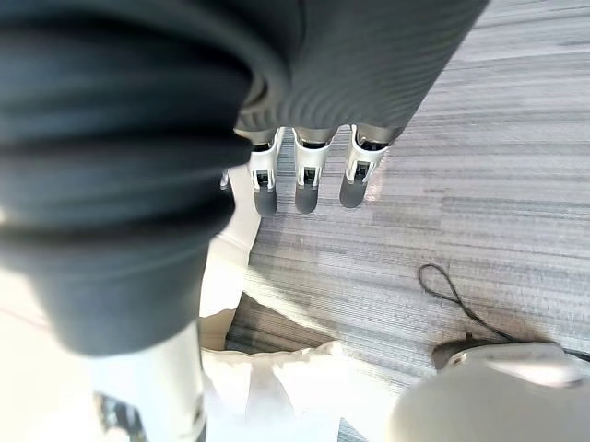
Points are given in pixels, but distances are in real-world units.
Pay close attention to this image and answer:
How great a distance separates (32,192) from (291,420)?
505 millimetres

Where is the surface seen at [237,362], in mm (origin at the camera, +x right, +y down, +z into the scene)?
(-76, 196, 417)

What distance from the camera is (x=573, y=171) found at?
0.51 metres

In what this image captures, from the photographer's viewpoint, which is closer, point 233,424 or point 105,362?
point 105,362

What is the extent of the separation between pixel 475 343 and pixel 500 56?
2.005 ft

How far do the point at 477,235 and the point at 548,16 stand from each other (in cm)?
52.0

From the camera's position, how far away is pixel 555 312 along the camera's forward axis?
47.3 centimetres

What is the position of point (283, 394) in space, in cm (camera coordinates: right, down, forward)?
(-0.7, 26.2, 44.8)

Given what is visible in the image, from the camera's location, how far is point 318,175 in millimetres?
164

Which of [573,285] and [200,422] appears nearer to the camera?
[200,422]

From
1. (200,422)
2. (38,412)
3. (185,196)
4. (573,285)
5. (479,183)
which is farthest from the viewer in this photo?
(479,183)

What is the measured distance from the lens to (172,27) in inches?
1.74

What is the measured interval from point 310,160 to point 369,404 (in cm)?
55.8

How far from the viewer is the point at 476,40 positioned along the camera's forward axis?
2.080ft

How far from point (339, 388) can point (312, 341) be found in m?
0.10

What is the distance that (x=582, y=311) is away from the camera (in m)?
0.46

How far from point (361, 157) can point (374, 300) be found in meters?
0.51

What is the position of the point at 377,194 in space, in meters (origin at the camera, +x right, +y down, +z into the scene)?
(0.206, -0.086, 0.640)

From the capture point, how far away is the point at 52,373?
0.32 meters

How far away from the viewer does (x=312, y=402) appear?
0.50 metres

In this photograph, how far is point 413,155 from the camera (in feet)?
2.07

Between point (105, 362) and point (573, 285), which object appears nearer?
point (105, 362)

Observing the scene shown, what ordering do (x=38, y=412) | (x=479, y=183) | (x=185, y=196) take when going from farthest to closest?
(x=479, y=183) → (x=38, y=412) → (x=185, y=196)
